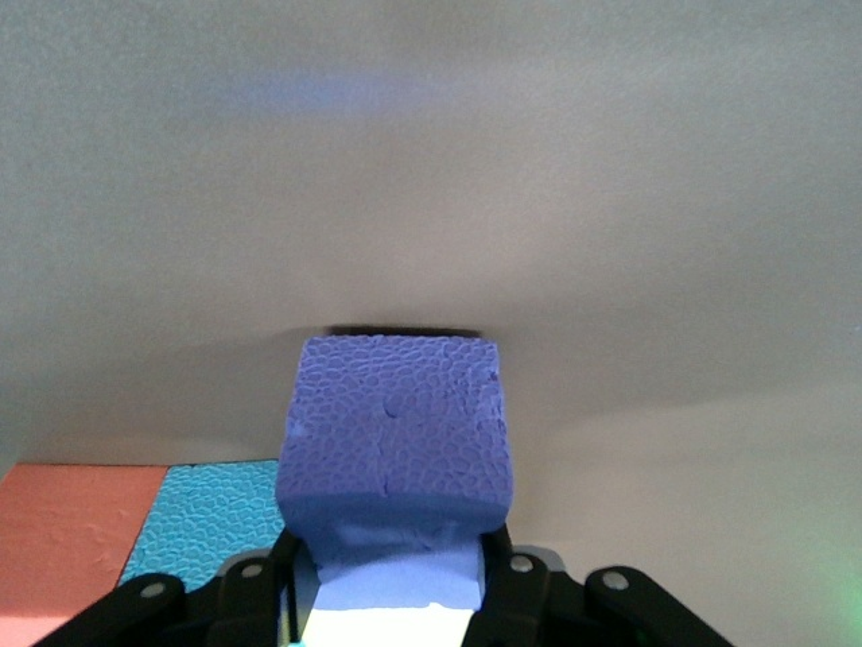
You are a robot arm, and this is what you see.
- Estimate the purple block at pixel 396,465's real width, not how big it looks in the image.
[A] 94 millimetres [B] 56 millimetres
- [B]
